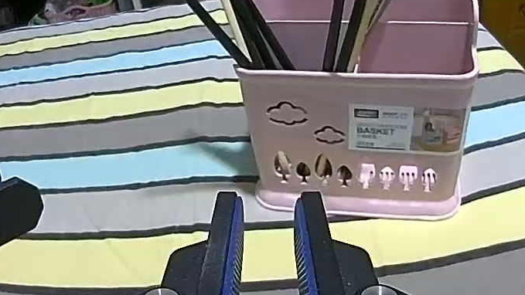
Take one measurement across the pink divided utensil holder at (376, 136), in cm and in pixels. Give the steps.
Physical span: about 13.7 cm
Opposite edges: (241, 88), (471, 97)
Span in the image = sqrt((471 - 241)^2 + (97 - 88)^2) = 230 px
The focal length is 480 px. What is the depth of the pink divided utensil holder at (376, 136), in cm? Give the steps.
Depth = focal length * physical span / span in the image = 480 * 13.7 / 230 = 28.6 cm
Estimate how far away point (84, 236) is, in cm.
32.2
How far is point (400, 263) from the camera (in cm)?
27.3
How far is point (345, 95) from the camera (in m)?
0.272
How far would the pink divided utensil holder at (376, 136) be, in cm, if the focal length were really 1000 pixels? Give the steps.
Depth = focal length * physical span / span in the image = 1000 * 13.7 / 230 = 59.6 cm
